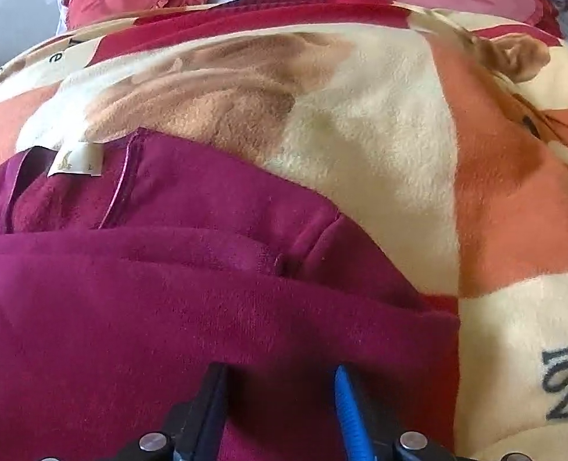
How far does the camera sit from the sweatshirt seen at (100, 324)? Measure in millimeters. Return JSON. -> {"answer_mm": 122}
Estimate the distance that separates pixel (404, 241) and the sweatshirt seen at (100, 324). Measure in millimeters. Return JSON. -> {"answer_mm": 134}
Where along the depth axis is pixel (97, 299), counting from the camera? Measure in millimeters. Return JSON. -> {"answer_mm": 129}
